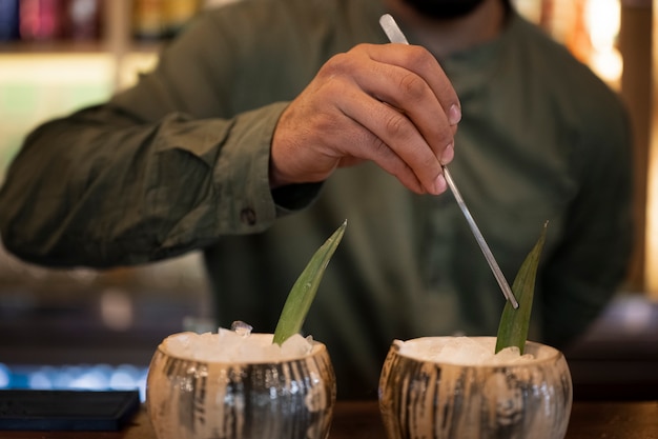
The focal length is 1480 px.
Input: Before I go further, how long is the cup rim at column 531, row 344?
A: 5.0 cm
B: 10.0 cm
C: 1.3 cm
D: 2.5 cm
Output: B
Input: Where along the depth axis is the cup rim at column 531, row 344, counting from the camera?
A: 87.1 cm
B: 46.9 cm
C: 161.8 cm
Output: A
